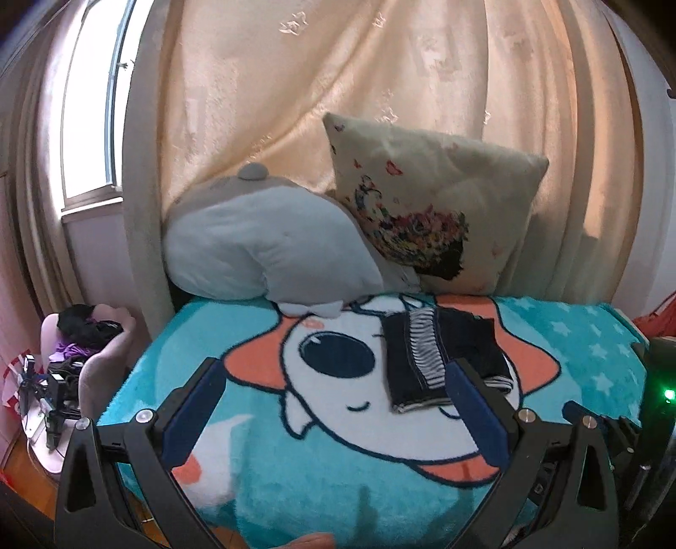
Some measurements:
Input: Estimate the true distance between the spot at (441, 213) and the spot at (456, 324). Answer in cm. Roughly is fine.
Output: 16cm.
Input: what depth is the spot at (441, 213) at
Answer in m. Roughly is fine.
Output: 0.35m.
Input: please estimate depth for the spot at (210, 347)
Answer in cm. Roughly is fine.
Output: 32cm.
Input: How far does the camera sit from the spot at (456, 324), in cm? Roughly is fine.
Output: 32cm.
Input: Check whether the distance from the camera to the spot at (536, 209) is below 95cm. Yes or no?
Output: Yes.
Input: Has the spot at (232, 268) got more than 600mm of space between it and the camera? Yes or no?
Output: No.
